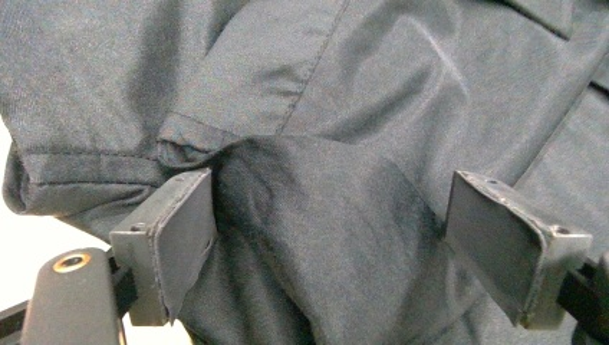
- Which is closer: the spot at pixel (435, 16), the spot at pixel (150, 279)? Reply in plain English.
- That would be the spot at pixel (150, 279).
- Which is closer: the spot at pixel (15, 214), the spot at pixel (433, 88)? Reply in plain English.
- That would be the spot at pixel (15, 214).
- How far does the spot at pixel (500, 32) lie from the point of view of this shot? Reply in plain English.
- Close to 17.0 cm.
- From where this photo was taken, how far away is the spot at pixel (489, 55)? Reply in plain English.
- The spot at pixel (489, 55) sits about 16.6 cm away.
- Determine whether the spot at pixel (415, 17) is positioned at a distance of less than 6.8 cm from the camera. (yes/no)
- no
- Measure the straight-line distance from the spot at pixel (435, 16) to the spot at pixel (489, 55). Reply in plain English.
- My estimate is 3.5 cm.
